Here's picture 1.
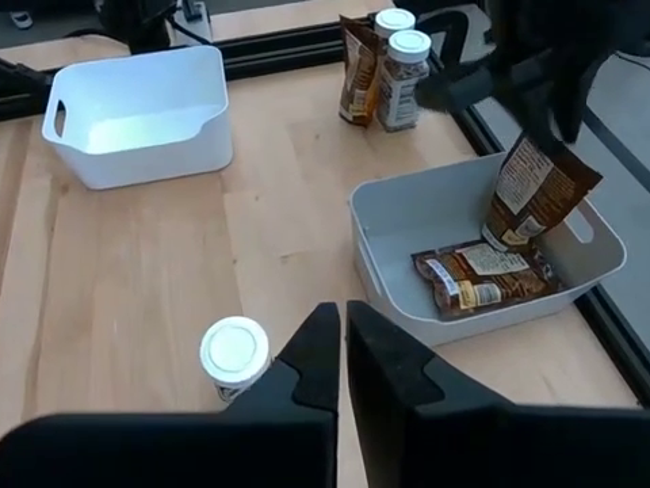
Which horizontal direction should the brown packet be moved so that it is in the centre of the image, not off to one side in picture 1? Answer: left
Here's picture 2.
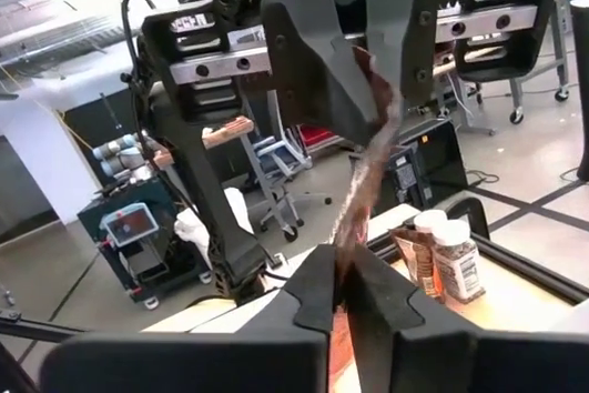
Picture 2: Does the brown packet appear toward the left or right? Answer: right
